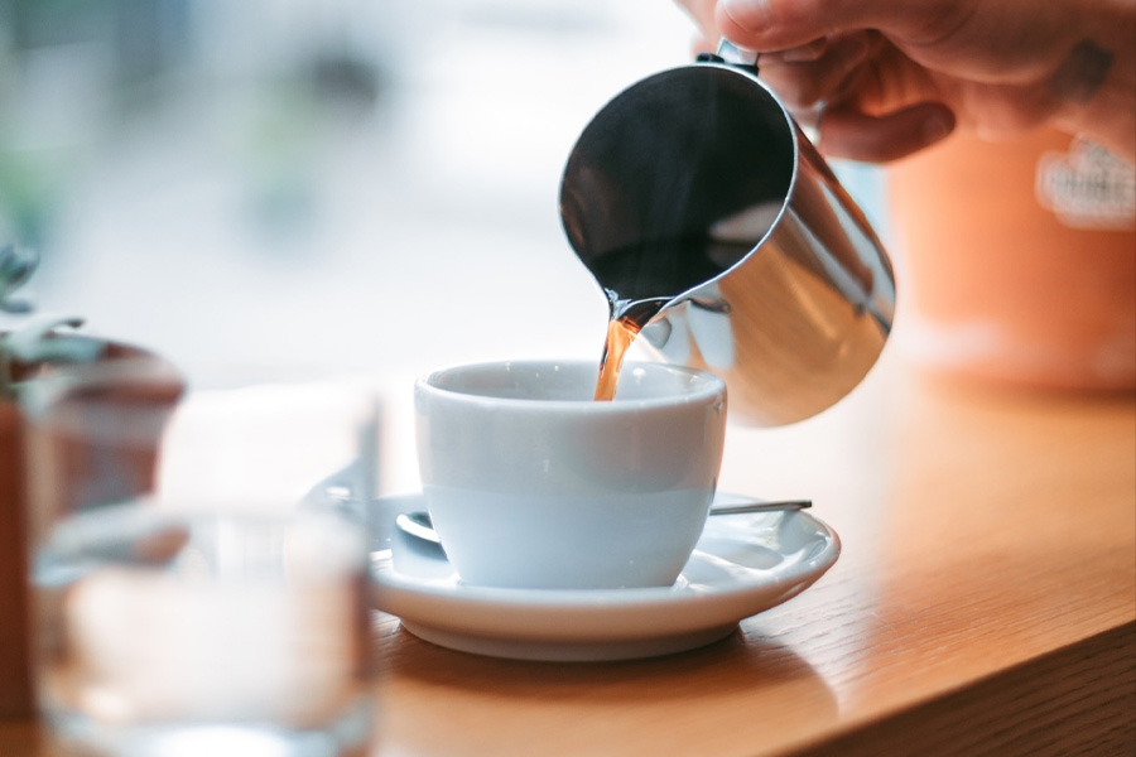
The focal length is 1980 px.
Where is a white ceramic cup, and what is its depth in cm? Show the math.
Location: (569, 472)
Edge pixels: (420, 469), (716, 472)
Size in pixels = sqrt((716 - 420)^2 + (472 - 469)^2) = 296 px
True size ≈ 7.8 cm
Distance = focal length * true size / size in pixels = 1980 * 7.8 / 296 = 52.2 cm
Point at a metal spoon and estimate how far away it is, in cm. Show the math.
Location: (725, 507)
Edge pixels: (399, 526), (812, 504)
Size in pixels = sqrt((812 - 399)^2 + (526 - 504)^2) = 414 px
True size ≈ 12.5 cm
Distance = focal length * true size / size in pixels = 1980 * 12.5 / 414 = 59.8 cm
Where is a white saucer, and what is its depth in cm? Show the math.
Location: (603, 616)
Edge pixels: (380, 608), (838, 555)
Size in pixels = sqrt((838 - 380)^2 + (608 - 555)^2) = 461 px
True size ≈ 11.9 cm
Distance = focal length * true size / size in pixels = 1980 * 11.9 / 461 = 51.1 cm
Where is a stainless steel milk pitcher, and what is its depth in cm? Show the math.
Location: (730, 240)
Edge pixels: (616, 96), (851, 389)
Size in pixels = sqrt((851 - 616)^2 + (389 - 96)^2) = 376 px
True size ≈ 12.2 cm
Distance = focal length * true size / size in pixels = 1980 * 12.2 / 376 = 64.2 cm
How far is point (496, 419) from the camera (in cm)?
51.6
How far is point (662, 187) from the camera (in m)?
0.68
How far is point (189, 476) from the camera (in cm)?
41.1
